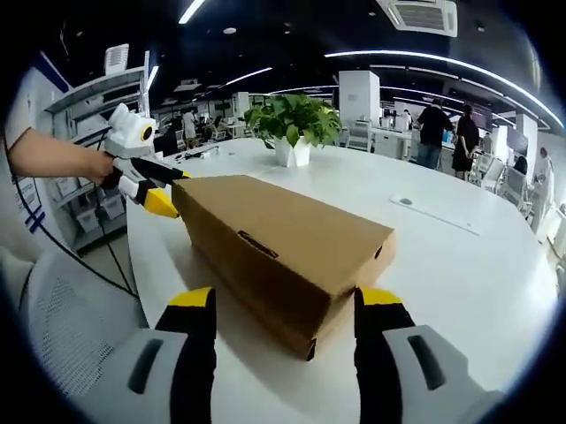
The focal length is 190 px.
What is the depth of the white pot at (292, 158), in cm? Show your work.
Real span ≈ 13.7 cm
Edge pixels: (276, 152), (310, 151)
Span in pixels = √((310 - 276)² + (152 - 151)²) = 34 px
Distance = focal length × real span / span in pixels = 190 × 13.7 / 34 = 76.6 cm
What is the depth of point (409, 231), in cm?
32.5
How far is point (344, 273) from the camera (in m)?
0.10
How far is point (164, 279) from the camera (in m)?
0.24
